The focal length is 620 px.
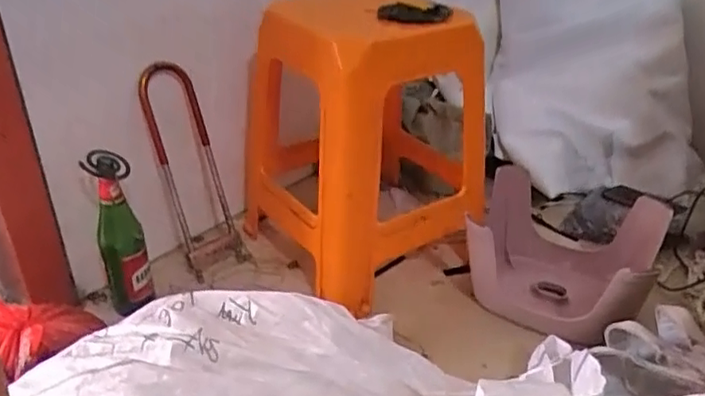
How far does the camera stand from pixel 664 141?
1349 millimetres

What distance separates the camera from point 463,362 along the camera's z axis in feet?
3.422

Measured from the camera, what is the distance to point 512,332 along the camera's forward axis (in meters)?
1.020

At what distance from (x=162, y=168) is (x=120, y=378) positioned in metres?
0.403

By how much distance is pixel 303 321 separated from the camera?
77.3 centimetres

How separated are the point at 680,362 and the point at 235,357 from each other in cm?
58.5

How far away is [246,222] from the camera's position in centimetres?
115.2

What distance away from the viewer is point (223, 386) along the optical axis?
676 mm

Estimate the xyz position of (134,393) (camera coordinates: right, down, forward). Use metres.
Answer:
(-0.227, 0.204, 0.647)

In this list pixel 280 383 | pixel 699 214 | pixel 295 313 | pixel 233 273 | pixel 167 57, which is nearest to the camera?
pixel 280 383

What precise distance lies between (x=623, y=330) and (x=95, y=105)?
83.1cm

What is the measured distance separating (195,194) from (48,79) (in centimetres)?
31.3

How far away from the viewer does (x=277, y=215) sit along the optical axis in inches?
42.07

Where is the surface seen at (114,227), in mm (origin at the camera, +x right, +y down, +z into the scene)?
(-355, 45, 928)

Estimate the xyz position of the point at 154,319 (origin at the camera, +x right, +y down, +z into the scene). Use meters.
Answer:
(-0.247, 0.152, 0.775)

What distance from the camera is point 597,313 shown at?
0.905m

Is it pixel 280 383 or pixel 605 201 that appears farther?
pixel 605 201

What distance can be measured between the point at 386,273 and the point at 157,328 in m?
0.487

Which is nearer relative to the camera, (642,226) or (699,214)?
(642,226)

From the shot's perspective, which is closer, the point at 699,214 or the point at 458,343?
the point at 458,343

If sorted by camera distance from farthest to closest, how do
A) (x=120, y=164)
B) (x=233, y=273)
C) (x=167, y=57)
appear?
(x=233, y=273) → (x=167, y=57) → (x=120, y=164)

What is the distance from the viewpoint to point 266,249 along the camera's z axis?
1.120m

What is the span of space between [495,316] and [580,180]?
1.458 ft
